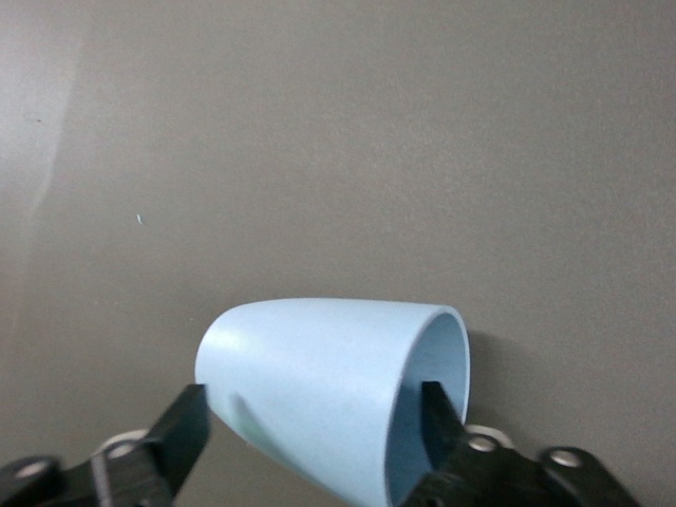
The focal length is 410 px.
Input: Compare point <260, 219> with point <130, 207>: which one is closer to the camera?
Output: point <260, 219>
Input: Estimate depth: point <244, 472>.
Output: 9.4 inches
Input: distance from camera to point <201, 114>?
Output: 11.1 inches
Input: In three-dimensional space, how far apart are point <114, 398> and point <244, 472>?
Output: 5.0 inches
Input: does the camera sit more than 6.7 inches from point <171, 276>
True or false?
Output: true
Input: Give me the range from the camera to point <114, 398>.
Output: 11.8 inches
